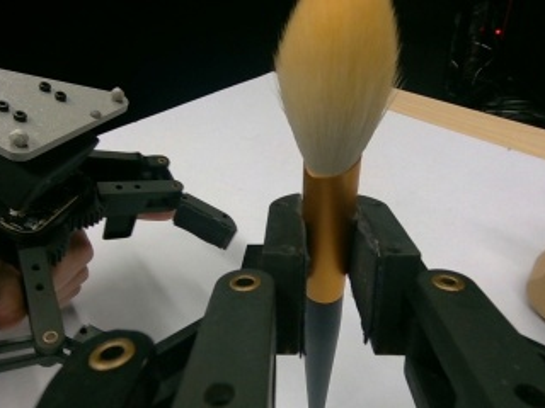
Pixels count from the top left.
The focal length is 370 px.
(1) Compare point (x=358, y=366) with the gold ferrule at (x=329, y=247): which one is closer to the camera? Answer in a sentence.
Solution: Between point (x=358, y=366) and the gold ferrule at (x=329, y=247), the one more in the foreground is the gold ferrule at (x=329, y=247).
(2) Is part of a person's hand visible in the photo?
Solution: Yes, on the left.
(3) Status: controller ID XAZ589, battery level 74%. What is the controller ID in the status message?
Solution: XAZ589
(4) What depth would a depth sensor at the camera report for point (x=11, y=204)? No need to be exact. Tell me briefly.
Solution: Along the camera's viewing axis, point (x=11, y=204) is 6 inches out.
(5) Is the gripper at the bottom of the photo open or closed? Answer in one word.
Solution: Closed
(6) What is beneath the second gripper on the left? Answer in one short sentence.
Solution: A white surface is beneath the second gripper.
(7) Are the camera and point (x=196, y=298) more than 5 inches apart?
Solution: Yes.
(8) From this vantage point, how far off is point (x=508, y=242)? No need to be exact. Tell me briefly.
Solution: Point (x=508, y=242) has a depth from the camera of 10 inches.
